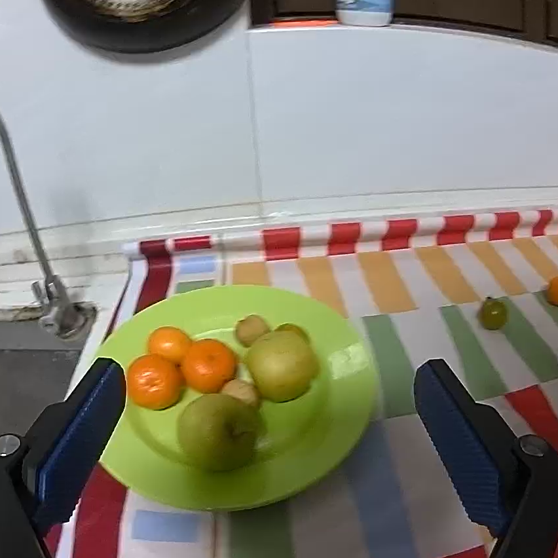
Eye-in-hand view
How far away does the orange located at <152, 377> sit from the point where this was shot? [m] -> 0.261 meters
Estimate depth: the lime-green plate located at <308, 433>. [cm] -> 24.5 centimeters
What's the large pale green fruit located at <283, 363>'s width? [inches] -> 1.8 inches
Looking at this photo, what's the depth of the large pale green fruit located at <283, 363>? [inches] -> 10.2 inches
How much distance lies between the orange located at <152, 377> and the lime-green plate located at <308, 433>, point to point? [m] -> 0.113 meters
